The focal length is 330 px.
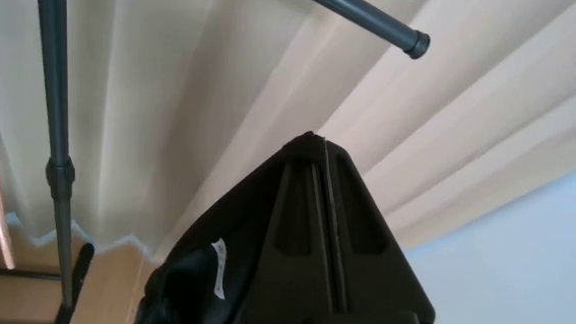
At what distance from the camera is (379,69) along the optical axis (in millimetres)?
547

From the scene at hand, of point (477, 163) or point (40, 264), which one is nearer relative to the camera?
point (477, 163)

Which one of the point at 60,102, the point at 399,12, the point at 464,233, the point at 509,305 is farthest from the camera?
the point at 464,233

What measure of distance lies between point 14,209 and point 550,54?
1369mm

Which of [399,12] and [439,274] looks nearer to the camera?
[399,12]

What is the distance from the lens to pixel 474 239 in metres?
0.955

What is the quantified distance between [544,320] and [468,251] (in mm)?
249

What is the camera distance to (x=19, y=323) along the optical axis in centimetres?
93.9

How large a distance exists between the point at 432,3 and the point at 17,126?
0.782 meters

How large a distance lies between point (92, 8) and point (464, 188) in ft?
2.967

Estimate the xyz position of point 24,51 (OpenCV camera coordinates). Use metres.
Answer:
(-0.434, -0.183, 0.546)

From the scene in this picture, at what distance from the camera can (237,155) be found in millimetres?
748

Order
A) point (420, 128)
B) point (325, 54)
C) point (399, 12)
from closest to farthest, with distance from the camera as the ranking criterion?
1. point (399, 12)
2. point (325, 54)
3. point (420, 128)

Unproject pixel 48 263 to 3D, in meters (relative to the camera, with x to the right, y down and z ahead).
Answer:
(-0.768, 0.326, 1.052)

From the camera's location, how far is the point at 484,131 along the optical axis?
2.225 ft

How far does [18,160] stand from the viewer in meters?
0.736

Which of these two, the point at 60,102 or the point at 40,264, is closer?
the point at 60,102

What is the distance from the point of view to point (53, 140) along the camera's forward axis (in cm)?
39.2

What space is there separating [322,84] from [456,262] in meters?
0.748

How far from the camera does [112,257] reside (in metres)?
1.146

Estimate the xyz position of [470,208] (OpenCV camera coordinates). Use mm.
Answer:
(528, 135, 937)

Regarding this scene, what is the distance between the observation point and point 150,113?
0.693 meters

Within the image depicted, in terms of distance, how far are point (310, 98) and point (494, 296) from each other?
740mm
